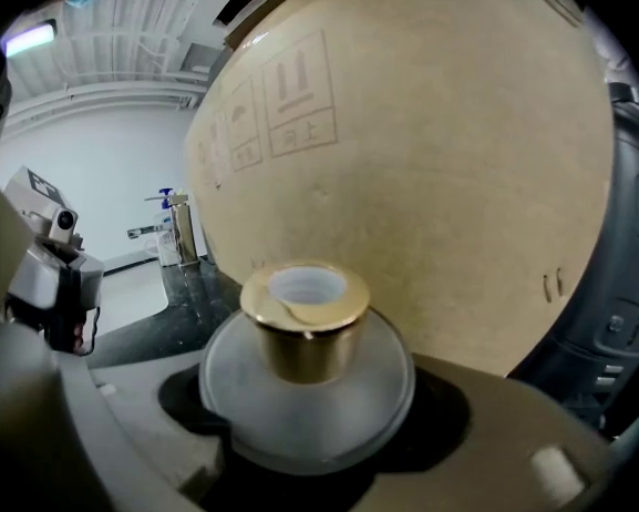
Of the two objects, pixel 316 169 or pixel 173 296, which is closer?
pixel 316 169

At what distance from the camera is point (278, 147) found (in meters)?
0.10

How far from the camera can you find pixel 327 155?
0.08 meters

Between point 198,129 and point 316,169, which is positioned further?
point 198,129

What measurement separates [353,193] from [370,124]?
0.110ft

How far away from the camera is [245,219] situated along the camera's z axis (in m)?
0.16

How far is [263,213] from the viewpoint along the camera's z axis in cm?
13.8

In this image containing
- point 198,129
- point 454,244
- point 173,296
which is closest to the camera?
point 454,244

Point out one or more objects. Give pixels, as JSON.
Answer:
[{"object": "round frosted bottle", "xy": [306, 395]}, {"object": "gold cap", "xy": [306, 317]}]

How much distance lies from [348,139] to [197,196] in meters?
0.32

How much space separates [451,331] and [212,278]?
34.2 centimetres

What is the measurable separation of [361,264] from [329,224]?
0.03m

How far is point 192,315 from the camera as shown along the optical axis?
0.567ft

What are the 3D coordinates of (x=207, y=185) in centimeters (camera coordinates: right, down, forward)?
(-16.4, -10.7, 20.9)

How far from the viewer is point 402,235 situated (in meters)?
0.08

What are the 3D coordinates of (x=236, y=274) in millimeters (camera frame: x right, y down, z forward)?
(-135, 29, 252)

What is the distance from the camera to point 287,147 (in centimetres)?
9.4

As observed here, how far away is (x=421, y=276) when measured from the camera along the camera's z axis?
0.08 meters
